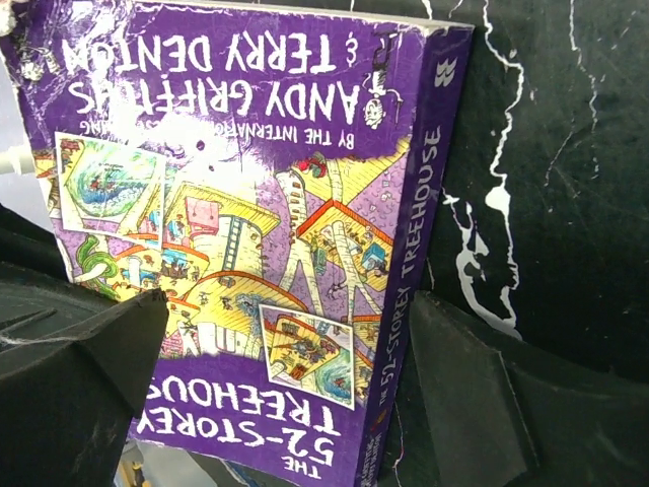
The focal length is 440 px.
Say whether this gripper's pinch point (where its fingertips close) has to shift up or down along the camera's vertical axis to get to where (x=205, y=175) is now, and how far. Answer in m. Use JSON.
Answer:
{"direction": "up", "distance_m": 0.041}

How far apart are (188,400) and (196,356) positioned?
0.026 meters

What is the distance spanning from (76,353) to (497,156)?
4.39 inches

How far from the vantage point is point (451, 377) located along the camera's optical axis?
0.109m

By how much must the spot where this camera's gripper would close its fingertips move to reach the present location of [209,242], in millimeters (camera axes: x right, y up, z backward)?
(-26, 19, -2)

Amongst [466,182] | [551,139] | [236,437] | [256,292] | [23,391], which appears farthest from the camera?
[236,437]

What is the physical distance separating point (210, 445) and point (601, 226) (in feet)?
0.587

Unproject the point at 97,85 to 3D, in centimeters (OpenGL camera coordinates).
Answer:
(-7.0, 4.9, -13.3)

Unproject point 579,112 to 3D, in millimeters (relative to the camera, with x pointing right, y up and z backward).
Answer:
(57, 30, -101)

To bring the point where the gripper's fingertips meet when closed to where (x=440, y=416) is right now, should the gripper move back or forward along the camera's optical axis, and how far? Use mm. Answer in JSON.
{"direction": "back", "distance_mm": 31}

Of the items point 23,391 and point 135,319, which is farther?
point 135,319

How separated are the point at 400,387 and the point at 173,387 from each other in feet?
0.315

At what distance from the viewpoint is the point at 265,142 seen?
12.8 cm

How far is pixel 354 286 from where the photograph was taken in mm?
139

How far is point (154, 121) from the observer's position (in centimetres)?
13.4

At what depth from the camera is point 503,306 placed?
0.130m

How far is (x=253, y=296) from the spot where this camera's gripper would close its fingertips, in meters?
0.014

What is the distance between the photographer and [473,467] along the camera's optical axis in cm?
9.5

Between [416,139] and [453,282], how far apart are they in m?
0.051

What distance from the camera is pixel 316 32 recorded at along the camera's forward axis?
0.358 feet

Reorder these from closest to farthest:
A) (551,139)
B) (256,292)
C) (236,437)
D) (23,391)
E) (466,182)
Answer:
1. (23,391)
2. (551,139)
3. (466,182)
4. (256,292)
5. (236,437)

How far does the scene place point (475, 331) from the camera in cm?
10.3

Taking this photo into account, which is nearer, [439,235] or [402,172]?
[402,172]

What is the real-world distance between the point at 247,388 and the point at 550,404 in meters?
0.133

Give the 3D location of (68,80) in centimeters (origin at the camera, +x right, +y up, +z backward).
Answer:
(-8.0, 5.1, -13.4)

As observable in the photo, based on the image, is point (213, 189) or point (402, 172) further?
point (213, 189)

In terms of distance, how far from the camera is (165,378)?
186mm
